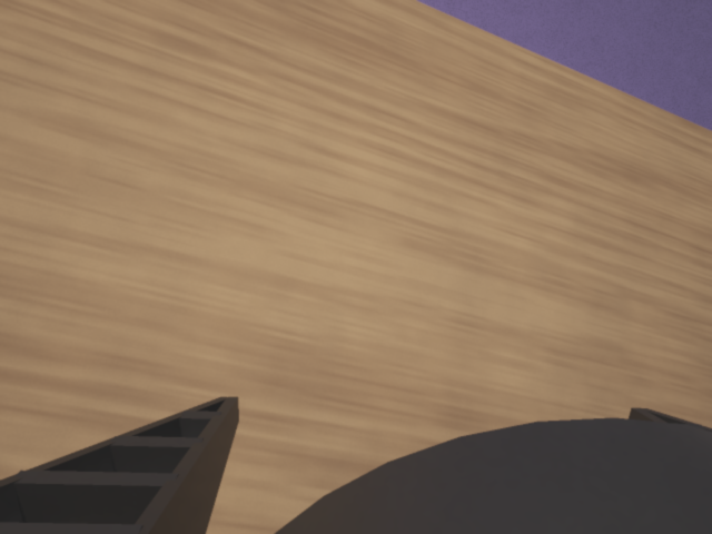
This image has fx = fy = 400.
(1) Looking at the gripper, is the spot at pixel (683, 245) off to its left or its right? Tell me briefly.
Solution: Should be right.
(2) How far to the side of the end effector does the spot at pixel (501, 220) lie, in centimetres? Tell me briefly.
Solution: 7.3 cm to the right, more or less.
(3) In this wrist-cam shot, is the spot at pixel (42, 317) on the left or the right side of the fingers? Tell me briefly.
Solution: Hmm, left.
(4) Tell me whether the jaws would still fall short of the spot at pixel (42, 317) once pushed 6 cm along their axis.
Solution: yes
